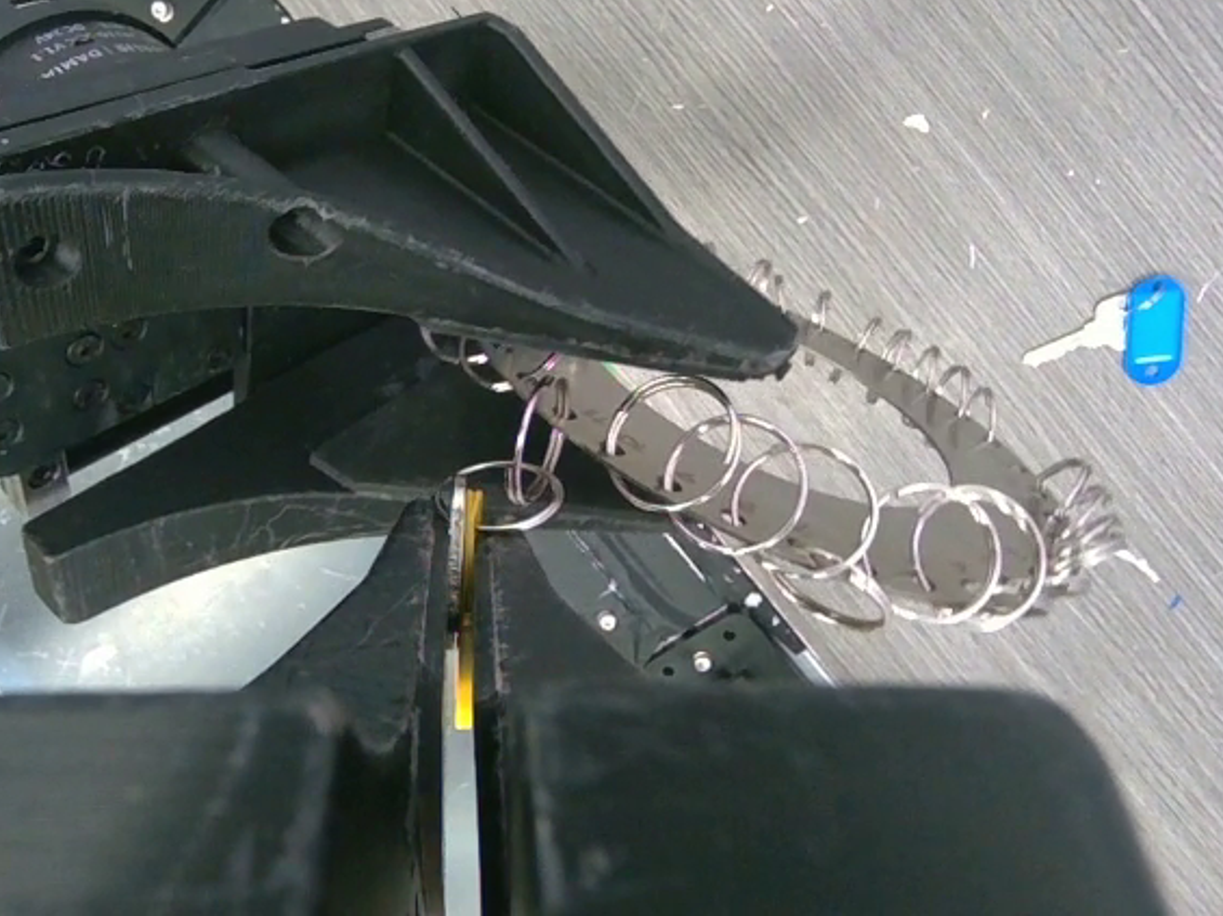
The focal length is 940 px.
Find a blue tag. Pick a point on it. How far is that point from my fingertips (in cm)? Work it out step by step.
Where the fingertips would meet: at (465, 522), depth ≈ 14.9 cm
Blue tag: at (1154, 299), depth ≈ 40.6 cm
Ahead = object depth − fingertip depth = 40.6 − 14.9 = 25.7 cm
Right of the fingertips ≈ 29.7 cm
Down from the fingertips ≈ -6.6 cm
Distance = √(ahead² + right² + down²) = √(25.7² + 29.7² + (-6.6)²) = 39.8 cm
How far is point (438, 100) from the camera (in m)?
0.150
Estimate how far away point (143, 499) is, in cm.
15.7
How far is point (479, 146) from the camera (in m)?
0.149
